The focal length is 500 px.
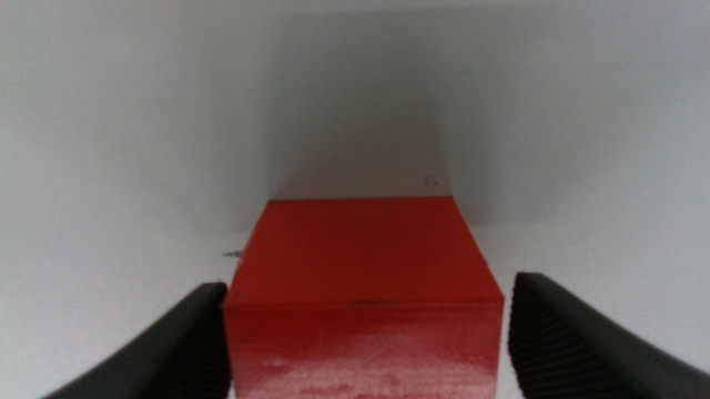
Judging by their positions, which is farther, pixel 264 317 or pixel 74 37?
pixel 74 37

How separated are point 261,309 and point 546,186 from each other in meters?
0.085

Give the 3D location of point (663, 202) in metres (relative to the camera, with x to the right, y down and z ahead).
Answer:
(0.086, 0.000, 0.137)

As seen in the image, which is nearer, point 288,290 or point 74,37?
point 288,290

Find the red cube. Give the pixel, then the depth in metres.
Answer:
[361,294], 0.098 metres

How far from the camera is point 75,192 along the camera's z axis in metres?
0.140

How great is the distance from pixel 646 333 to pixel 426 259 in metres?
0.087

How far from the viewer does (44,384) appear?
0.160 metres

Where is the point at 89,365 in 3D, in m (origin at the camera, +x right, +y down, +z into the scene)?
(-0.081, 0.051, 0.157)

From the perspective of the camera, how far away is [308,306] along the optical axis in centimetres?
9.6

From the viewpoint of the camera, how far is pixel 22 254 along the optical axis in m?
0.149

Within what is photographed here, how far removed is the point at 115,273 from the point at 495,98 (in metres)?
0.118

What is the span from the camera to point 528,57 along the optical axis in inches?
4.94

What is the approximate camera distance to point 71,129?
134 millimetres

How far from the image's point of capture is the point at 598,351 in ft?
0.308

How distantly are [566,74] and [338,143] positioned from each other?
0.060m

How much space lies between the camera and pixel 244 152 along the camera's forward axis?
5.32 inches

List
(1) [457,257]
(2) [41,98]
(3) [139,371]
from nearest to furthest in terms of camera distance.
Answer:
(3) [139,371] → (1) [457,257] → (2) [41,98]
